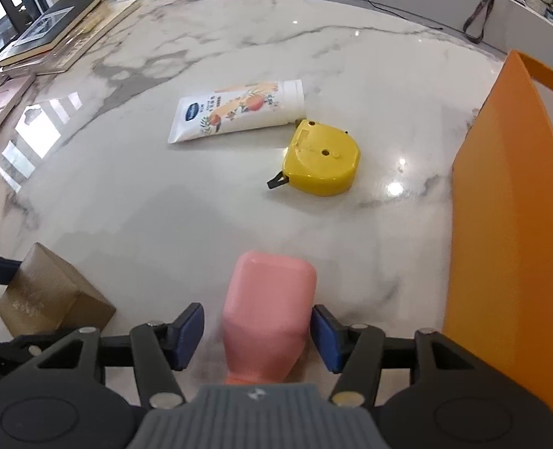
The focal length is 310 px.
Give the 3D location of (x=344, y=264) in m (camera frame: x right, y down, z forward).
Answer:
(0.042, 0.025, 0.191)

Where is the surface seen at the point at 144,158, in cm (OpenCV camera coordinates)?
(-10.8, -5.5, 23.7)

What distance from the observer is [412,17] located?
114.6 centimetres

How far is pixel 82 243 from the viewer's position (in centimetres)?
20.4

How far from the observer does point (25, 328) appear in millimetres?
126

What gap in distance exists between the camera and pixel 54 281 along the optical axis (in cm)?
14.1

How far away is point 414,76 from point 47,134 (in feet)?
1.322

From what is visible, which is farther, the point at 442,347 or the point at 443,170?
the point at 443,170

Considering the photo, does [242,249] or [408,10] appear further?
[408,10]

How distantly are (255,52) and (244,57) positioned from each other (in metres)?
0.015

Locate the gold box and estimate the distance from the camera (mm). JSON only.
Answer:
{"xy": [52, 302], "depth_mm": 135}

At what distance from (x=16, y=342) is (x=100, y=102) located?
10.74 inches

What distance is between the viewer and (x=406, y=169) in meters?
0.223

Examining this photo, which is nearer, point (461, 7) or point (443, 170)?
point (443, 170)

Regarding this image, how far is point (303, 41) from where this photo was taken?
0.310 metres

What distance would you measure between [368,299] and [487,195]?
0.315 feet

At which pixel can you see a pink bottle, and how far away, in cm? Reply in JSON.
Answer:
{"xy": [269, 302], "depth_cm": 11.9}

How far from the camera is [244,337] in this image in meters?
0.117

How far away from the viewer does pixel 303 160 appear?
0.204 metres
